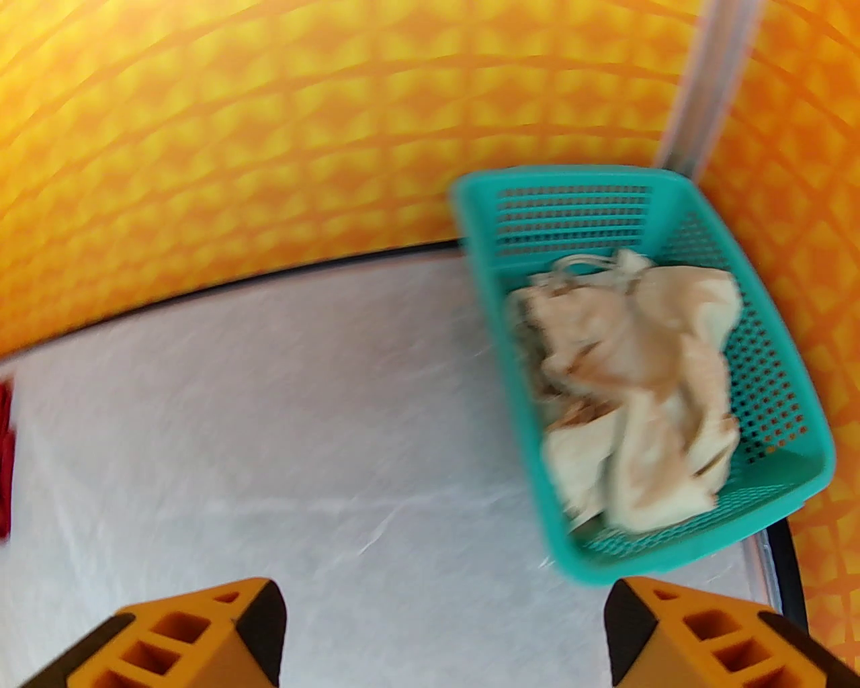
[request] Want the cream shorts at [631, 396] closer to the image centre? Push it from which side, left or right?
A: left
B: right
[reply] B
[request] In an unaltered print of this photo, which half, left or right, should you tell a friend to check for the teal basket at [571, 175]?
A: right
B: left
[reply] A
